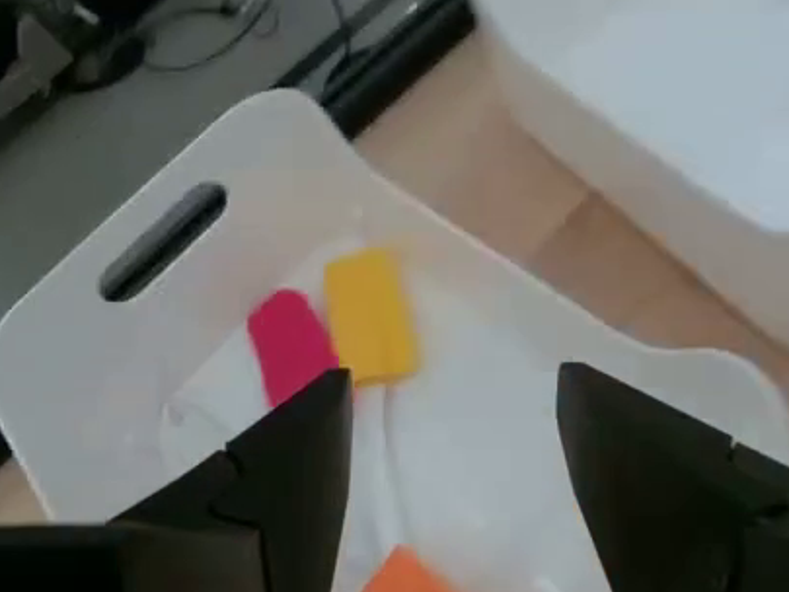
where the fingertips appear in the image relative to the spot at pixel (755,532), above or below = above
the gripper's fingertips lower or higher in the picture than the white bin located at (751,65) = lower
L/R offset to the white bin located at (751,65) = right by 13.8 cm
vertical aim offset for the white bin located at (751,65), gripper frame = up by 4.9 cm
